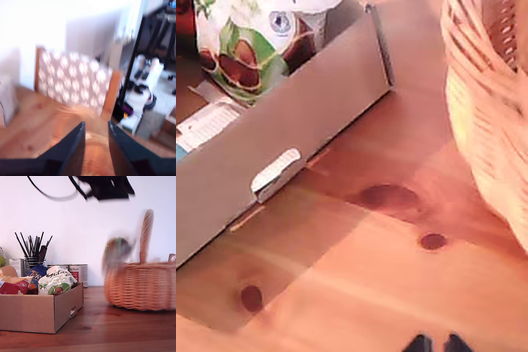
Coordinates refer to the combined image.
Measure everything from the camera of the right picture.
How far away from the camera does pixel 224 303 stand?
0.395 metres

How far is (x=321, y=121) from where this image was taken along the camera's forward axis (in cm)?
43.5

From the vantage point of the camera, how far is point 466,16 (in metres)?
0.314

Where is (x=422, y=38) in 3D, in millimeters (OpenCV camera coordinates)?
(48, -94, 495)

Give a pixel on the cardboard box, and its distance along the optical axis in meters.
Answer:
[248, 179], 0.416 meters

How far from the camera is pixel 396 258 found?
0.388m

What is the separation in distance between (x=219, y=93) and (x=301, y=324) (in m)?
0.187

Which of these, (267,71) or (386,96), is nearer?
(267,71)

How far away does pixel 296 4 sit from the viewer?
414 mm

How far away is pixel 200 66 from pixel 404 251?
0.219m

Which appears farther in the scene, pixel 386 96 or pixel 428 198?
pixel 386 96

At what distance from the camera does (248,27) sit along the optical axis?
1.397ft

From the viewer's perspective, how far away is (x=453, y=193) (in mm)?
408

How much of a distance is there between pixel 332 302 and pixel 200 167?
0.098 metres

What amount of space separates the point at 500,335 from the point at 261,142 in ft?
0.551

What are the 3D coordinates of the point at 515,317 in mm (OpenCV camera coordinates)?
(81, 71, 350)

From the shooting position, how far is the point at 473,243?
0.384m
